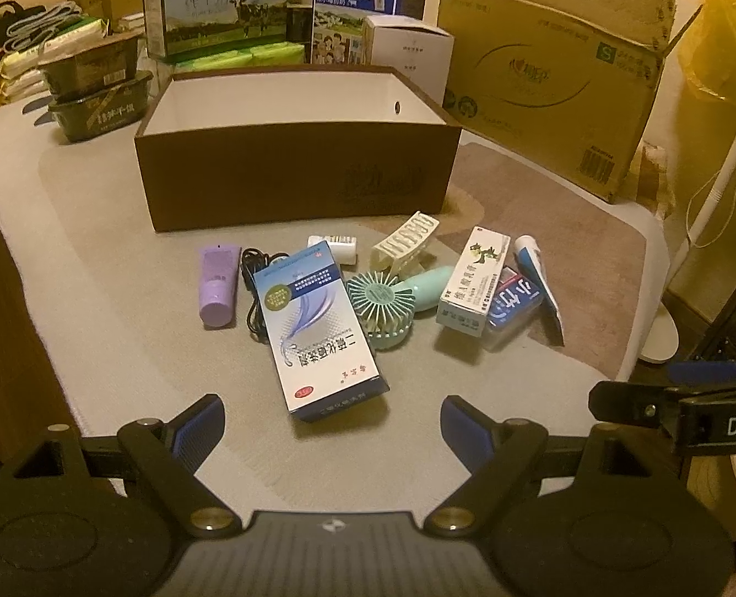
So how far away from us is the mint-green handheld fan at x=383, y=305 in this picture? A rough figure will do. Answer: 33 cm
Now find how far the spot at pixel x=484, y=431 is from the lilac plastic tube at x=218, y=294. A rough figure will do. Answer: 28 cm
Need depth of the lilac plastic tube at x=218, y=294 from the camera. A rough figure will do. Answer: 33 cm
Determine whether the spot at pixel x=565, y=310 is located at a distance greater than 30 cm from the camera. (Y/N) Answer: Y
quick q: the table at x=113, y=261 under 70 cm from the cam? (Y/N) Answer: Y
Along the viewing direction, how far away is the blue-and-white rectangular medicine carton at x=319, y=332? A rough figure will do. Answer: 28 cm
